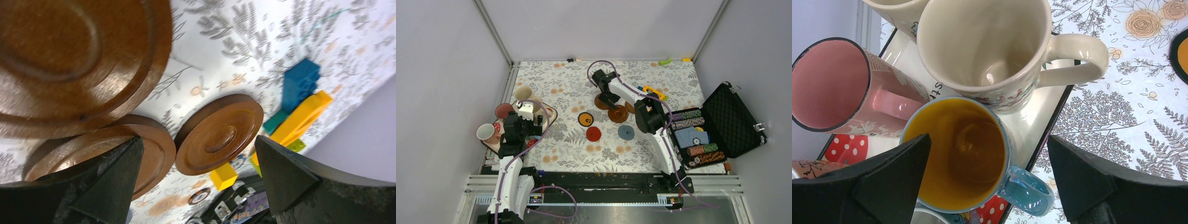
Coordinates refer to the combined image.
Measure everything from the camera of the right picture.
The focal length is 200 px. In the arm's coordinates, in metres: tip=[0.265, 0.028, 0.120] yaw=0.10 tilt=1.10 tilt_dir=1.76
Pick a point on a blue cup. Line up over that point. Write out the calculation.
Blue cup: at (955, 154)
Spot straight below the gripper: (1003, 147)
Error right in the picture ≈ -0.059 m
Error up in the picture ≈ -0.008 m
Picture right, in the arm's axes = (cos(yaw), sin(yaw)) = (cos(0.10), sin(0.10)) = (0.995, 0.100)
Picture up, in the arm's axes = (-sin(yaw), cos(yaw)) = (-0.100, 0.995)
Move = error right * picture right + error up * picture up = -0.059 * (0.995, 0.100) + (-0.008) * (-0.100, 0.995) = (-0.058, -0.014) m
New position = tip + move = (0.265, 0.028) + (-0.058, -0.014) = (0.207, 0.014) m
Length of the move = sqrt((-0.058)^2 + (-0.014)^2) = 0.060 m
Lined up to begin with (within 0.02 m)? 0.060 >= 0.02, so no
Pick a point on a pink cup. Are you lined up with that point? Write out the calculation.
Pink cup: at (829, 84)
Spot straight below the gripper: (1003, 147)
Error right in the picture ≈ -0.165 m
Error up in the picture ≈ 0.059 m
Picture right, in the arm's axes = (cos(yaw), sin(yaw)) = (cos(0.10), sin(0.10)) = (0.995, 0.100)
Picture up, in the arm's axes = (-sin(yaw), cos(yaw)) = (-0.100, 0.995)
Move = error right * picture right + error up * picture up = -0.165 * (0.995, 0.100) + 0.059 * (-0.100, 0.995) = (-0.170, 0.042) m
New position = tip + move = (0.265, 0.028) + (-0.170, 0.042) = (0.095, 0.070) m
Length of the move = sqrt((-0.170)^2 + 0.042^2) = 0.175 m
Lined up (within 0.02 m)? 0.175 >= 0.02, so no
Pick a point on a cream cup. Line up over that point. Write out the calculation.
Cream cup: at (987, 42)
Spot straight below the gripper: (1003, 147)
Error right in the picture ≈ -0.009 m
Error up in the picture ≈ 0.108 m
Picture right, in the arm's axes = (cos(yaw), sin(yaw)) = (cos(0.10), sin(0.10)) = (0.995, 0.100)
Picture up, in the arm's axes = (-sin(yaw), cos(yaw)) = (-0.100, 0.995)
Move = error right * picture right + error up * picture up = -0.009 * (0.995, 0.100) + 0.108 * (-0.100, 0.995) = (-0.020, 0.107) m
New position = tip + move = (0.265, 0.028) + (-0.020, 0.107) = (0.245, 0.135) m
Length of the move = sqrt((-0.020)^2 + 0.107^2) = 0.109 m
Lined up to begin with (within 0.02 m)? 0.109 >= 0.02, so no
